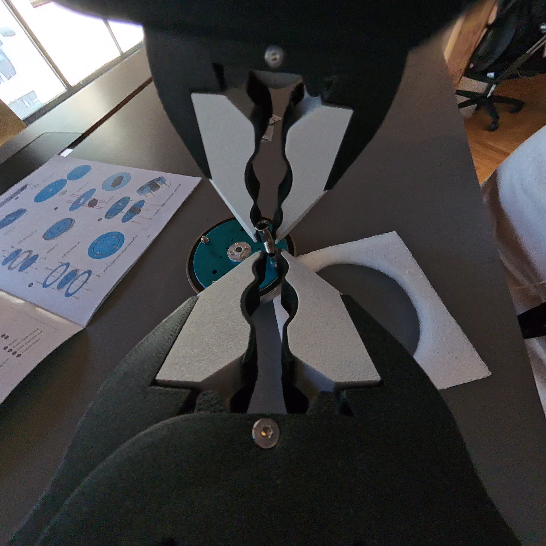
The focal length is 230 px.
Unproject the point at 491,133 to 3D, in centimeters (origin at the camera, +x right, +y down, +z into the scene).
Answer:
(188.0, -119.6, 197.4)

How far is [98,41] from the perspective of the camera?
3.186 metres

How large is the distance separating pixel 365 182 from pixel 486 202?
122 mm

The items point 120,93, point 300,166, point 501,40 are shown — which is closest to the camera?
point 300,166

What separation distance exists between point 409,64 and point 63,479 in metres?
0.616

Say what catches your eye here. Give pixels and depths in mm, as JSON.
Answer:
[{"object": "printed instruction sheet", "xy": [88, 230], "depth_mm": 271}, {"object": "round teal disc", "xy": [224, 259], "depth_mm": 191}, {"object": "black office chair", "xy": [491, 97], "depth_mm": 1997}, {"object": "white foam sheet", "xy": [443, 340], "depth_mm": 150}, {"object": "dark table", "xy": [414, 182], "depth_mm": 250}]

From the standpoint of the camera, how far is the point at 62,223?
0.283 meters

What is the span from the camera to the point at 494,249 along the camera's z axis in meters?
0.196

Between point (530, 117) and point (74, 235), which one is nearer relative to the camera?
point (74, 235)

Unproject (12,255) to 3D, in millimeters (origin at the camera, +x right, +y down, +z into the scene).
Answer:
(-296, -20, 261)

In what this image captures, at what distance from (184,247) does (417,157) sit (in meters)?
0.287

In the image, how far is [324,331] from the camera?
7.9 cm

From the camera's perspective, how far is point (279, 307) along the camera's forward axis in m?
0.182

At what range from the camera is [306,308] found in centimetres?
8.9

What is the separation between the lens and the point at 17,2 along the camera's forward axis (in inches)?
95.07

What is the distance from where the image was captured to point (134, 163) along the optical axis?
13.30 inches

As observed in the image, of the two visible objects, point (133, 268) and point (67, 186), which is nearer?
point (133, 268)

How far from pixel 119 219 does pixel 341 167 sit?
27.2 cm
